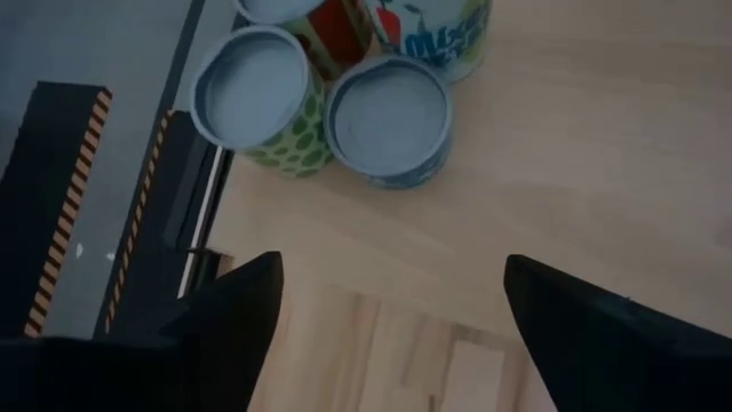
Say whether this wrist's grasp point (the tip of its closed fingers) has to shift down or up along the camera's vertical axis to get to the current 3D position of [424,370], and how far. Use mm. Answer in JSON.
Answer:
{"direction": "down", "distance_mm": 122}

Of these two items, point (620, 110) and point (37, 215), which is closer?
point (620, 110)

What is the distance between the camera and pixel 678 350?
5.7cm

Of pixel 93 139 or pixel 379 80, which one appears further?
pixel 93 139

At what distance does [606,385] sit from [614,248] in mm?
129

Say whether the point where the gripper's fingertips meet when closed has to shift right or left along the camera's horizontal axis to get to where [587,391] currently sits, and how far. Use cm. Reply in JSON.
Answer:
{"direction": "right", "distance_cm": 3.5}

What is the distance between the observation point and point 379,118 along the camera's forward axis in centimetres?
19.0

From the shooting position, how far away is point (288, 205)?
0.733 ft

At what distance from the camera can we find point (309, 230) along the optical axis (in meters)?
0.22

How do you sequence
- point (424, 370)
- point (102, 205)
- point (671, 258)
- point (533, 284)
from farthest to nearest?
point (102, 205) > point (424, 370) > point (671, 258) > point (533, 284)

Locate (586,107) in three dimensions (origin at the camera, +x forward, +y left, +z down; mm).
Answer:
(191, -113, -53)

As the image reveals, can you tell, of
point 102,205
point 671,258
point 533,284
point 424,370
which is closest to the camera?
point 533,284

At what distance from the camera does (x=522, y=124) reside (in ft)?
0.65

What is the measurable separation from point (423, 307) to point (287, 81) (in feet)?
0.43

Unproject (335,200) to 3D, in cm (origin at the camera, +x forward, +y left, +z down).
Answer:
(21.6, 1.9, -0.5)

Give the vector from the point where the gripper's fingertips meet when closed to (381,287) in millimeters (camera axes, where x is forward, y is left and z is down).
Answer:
(90, 3, 23)

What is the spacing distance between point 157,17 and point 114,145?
62.4 centimetres

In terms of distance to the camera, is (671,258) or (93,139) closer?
(671,258)

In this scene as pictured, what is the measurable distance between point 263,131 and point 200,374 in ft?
0.44

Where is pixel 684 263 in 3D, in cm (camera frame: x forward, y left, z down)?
(16.8, -14.5, 2.5)

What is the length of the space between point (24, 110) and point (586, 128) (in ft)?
7.90

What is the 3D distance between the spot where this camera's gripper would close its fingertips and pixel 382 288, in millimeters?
93

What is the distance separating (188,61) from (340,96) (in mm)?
1665

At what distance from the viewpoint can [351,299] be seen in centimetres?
35.3

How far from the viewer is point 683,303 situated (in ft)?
0.54

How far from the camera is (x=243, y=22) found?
219 mm

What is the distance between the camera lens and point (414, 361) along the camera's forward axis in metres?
0.33
